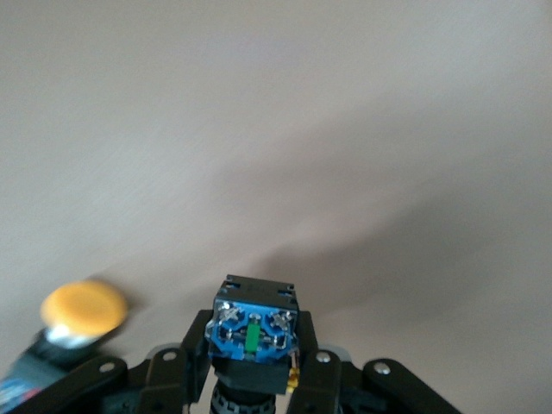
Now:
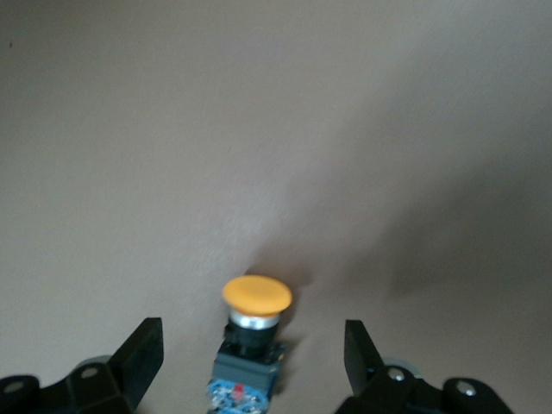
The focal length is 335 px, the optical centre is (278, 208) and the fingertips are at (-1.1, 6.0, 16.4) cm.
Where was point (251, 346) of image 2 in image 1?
[58, 360]
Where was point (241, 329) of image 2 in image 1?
[51, 341]
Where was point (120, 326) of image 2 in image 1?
out of view
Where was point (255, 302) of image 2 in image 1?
[74, 319]
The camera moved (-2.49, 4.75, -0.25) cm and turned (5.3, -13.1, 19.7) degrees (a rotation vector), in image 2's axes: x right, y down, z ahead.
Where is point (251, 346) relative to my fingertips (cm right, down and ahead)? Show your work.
Match in image 1: (58, 360)
Lens distortion: small
With the camera's turn undone = (58, 360) rotated by (-5.3, 13.1, -19.7) degrees = (208, 433)
Disparity in y = 433 - 346 = 87 px
Pixels from centre = 433 - 208 = 225 px
Depth = (focal length * move down - pixels from centre * move ahead) / disparity = (335 * 4.75 - 225 * (-0.25)) / 87 = (1591.25 - (-56.25)) / 87 = 1647.5 / 87 = 18.9 cm
Right of the camera = (x - centre x) * depth / focal length = (251 - 278) * 18.9 / 335 = -1.5 cm
Down from the camera = (y - centre y) * depth / focal length = (346 - 208) * 18.9 / 335 = 7.8 cm
Offset = (right, down, depth) - fingertips = (-1.5, 7.8, 18.9) - (-1.1, 6.0, 16.4) = (-0.4, 1.8, 2.5) cm
Would the fingertips close on that exact spot? no
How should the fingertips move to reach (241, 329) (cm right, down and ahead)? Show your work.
Match in image 1: (51, 341)
Lens distortion: small
With the camera's turn undone = (51, 341) rotated by (-5.3, 13.1, -19.7) degrees = (197, 416)
Disparity in y = 416 - 329 = 87 px
Pixels from centre = 416 - 208 = 208 px
Depth = (focal length * move down - pixels from centre * move ahead) / disparity = (335 * 4.75 - 208 * (-0.25)) / 87 = (1591.25 - (-52)) / 87 = 1643.25 / 87 = 18.9 cm
Right of the camera = (x - centre x) * depth / focal length = (241 - 278) * 18.9 / 335 = -2.1 cm
Down from the camera = (y - centre y) * depth / focal length = (329 - 208) * 18.9 / 335 = 6.8 cm
Offset = (right, down, depth) - fingertips = (-2.1, 6.8, 18.9) - (-1.1, 6.0, 16.4) = (-1.0, 0.8, 2.5) cm
Would the fingertips close on that exact spot? no
